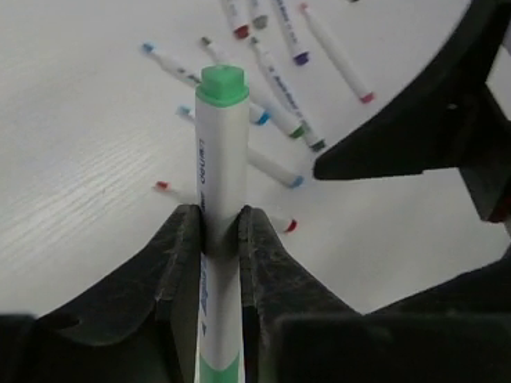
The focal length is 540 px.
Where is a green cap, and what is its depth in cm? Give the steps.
Location: (223, 87)
Edges: (222, 64), (222, 107)
Size in pixels = 107 − 64 = 43 px
True size ≈ 1.1 cm
Depth = focal length × true size / size in pixels = 540 × 1.1 / 43 = 13.8 cm
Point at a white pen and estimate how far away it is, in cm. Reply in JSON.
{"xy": [218, 176], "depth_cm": 13.3}
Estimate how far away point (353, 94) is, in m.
0.503
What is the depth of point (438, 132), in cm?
27.0
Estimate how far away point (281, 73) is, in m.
0.459
